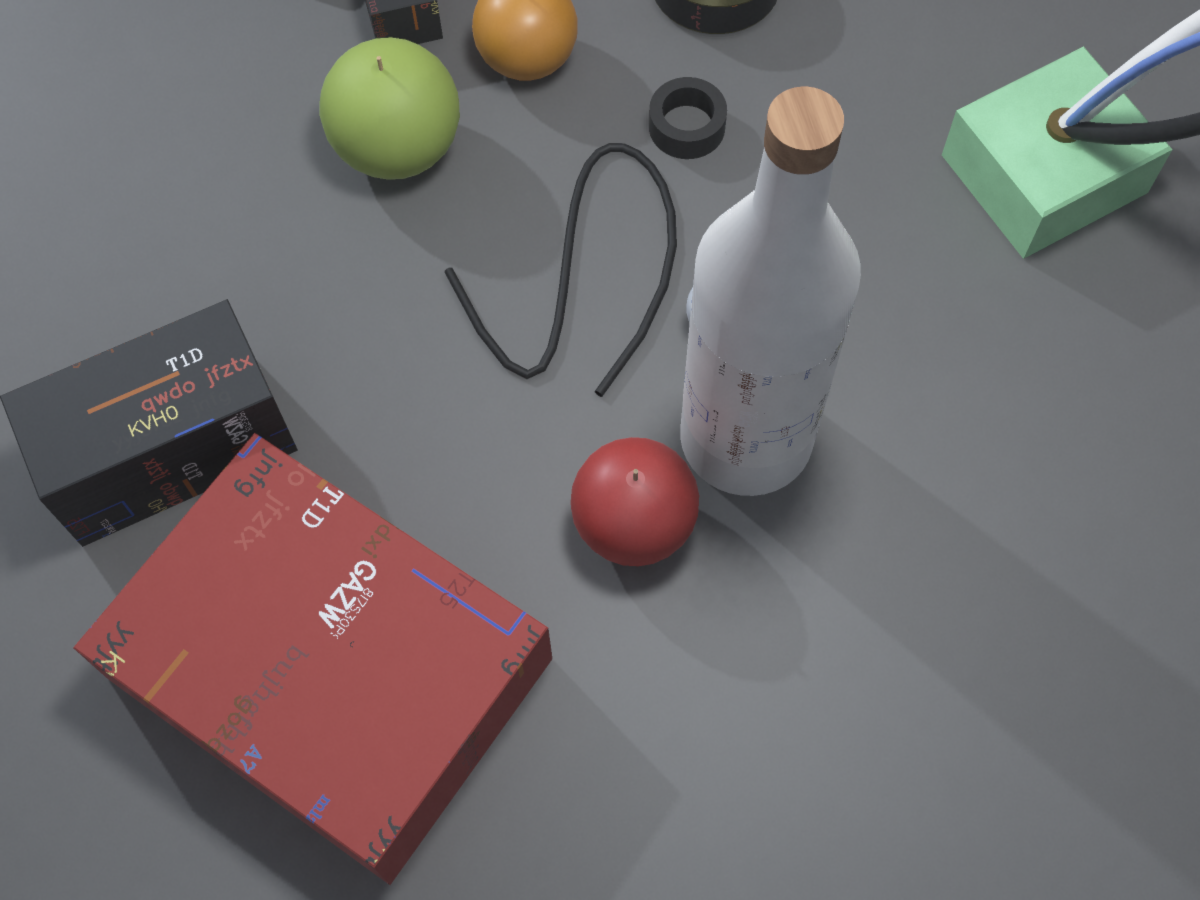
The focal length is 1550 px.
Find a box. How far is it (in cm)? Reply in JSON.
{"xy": [143, 423], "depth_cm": 81.2}
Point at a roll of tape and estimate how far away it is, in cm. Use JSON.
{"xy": [692, 97], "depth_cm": 96.7}
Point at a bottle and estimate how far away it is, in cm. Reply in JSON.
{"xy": [770, 308], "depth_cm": 68.8}
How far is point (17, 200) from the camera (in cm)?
95.3
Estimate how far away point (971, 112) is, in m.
0.912
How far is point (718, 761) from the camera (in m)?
0.810
